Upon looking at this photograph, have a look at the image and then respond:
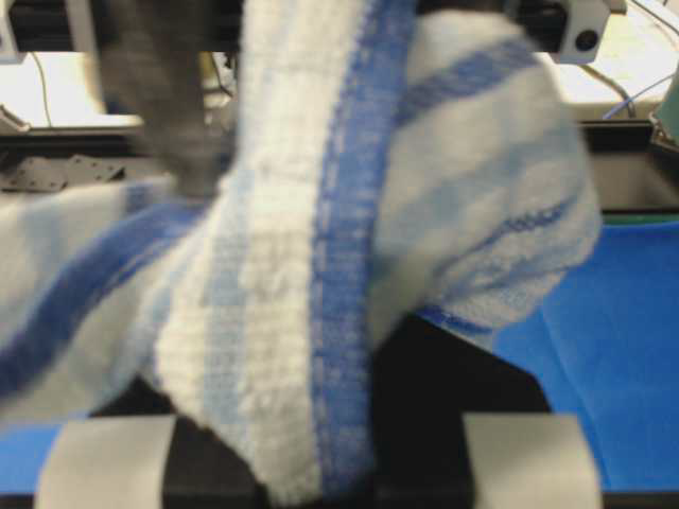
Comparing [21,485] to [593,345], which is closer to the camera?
[21,485]

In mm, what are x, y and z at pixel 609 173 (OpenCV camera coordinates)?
(277, -92, 697)

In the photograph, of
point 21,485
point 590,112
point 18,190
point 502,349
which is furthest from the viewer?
point 590,112

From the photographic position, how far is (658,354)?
1.607ft

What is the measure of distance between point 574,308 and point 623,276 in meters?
0.062

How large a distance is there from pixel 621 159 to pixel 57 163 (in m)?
0.580

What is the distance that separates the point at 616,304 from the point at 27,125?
23.84 inches

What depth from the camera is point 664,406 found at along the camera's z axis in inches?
17.85

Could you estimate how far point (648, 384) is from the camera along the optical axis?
46.9cm

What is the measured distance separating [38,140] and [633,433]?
61.8cm

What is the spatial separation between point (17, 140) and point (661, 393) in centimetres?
64.2

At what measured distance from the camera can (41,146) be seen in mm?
716

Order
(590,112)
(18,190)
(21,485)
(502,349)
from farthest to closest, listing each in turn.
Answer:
(590,112) → (18,190) → (502,349) → (21,485)

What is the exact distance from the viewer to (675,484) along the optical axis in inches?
16.08

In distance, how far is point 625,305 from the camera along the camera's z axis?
1.734 feet

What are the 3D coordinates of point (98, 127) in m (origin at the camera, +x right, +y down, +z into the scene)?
(-0.250, -0.144, 0.726)

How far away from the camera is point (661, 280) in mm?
551

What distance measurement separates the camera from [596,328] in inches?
20.09

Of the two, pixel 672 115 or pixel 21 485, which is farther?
pixel 672 115

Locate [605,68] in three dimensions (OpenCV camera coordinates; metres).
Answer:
(0.378, -0.276, 0.965)

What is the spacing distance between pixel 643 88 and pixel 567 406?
624 mm

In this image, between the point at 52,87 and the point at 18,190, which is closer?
the point at 18,190

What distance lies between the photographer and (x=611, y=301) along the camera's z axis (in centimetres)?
53.2
